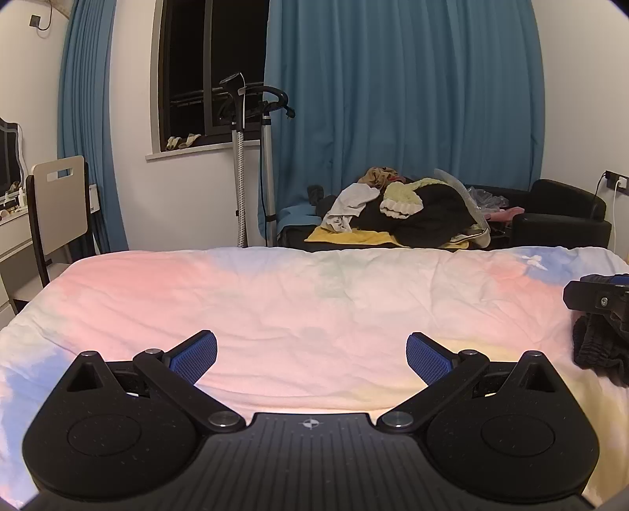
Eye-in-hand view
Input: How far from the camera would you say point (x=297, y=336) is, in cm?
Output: 35.3 cm.
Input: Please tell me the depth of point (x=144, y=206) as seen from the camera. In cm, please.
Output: 156.9 cm.
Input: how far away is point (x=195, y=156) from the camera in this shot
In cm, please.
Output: 147.2 cm.
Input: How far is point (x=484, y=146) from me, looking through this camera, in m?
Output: 1.389 m.
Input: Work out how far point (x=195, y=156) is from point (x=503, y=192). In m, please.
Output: 1.765 m.
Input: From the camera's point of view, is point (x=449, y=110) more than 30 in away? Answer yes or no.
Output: Yes.
